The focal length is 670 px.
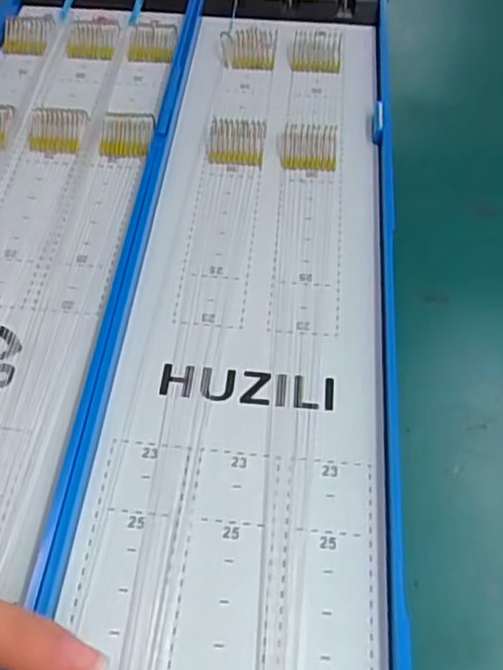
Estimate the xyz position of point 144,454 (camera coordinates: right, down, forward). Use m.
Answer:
(-0.031, 0.034, 0.190)

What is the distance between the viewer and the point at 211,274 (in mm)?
227

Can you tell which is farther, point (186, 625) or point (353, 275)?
point (353, 275)

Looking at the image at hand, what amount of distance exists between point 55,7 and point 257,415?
232 mm

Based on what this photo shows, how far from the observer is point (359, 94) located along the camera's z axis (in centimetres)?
27.5

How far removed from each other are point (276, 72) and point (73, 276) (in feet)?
0.443

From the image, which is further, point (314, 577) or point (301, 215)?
point (301, 215)

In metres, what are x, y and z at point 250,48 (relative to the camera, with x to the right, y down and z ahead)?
(0.000, -0.127, 0.294)

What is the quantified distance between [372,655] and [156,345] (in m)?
0.106

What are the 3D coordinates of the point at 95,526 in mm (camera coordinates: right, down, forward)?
(-42, 51, 178)

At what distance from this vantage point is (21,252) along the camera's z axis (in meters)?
0.232

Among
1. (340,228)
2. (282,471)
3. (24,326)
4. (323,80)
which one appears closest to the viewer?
(282,471)

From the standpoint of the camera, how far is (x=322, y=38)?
0.299m

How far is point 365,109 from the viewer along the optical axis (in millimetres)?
271

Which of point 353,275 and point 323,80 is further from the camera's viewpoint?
point 323,80

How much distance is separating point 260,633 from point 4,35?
276mm

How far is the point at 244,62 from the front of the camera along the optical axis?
29.1cm

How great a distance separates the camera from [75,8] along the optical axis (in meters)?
0.313

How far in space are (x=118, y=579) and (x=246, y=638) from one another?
3.5cm

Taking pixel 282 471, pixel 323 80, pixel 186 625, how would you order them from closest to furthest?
pixel 186 625, pixel 282 471, pixel 323 80

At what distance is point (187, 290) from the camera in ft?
0.733

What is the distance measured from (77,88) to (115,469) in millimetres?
177

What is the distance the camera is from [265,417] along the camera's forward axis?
19.7 centimetres
